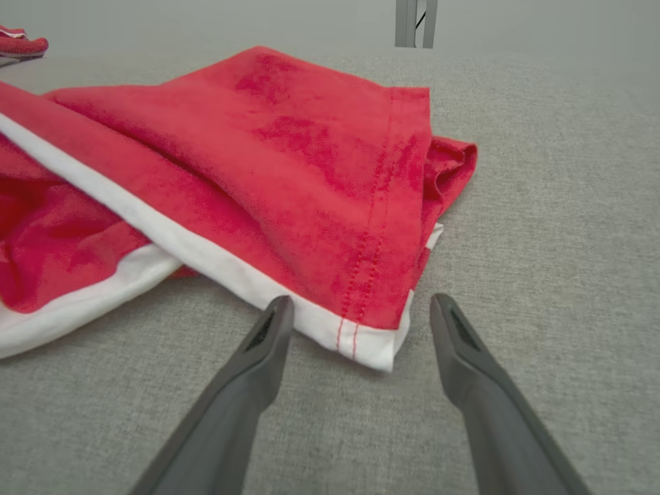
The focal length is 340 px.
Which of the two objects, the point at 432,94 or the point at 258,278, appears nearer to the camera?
the point at 258,278

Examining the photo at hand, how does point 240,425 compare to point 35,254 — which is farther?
point 35,254

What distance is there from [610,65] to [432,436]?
0.349 m

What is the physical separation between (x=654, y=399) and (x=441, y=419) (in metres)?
0.067

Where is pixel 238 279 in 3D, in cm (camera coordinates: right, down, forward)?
(-3.2, 1.1, 12.1)

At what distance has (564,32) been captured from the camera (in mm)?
539

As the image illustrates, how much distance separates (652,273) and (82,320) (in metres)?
0.211

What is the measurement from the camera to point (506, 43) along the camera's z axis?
574 millimetres

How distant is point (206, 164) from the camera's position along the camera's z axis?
0.133 metres

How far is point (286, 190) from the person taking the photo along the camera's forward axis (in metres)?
0.126

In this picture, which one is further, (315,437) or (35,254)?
(35,254)

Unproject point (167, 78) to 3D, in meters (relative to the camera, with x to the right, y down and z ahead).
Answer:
(-0.130, -0.135, 0.290)

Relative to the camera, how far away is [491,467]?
58 millimetres

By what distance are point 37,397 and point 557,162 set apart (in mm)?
244

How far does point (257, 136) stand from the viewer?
5.92 inches

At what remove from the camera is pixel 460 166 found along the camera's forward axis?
0.508 ft

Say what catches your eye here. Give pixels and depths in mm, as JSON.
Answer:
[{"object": "garment", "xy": [273, 158], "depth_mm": 139}]

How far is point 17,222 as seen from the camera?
152 millimetres
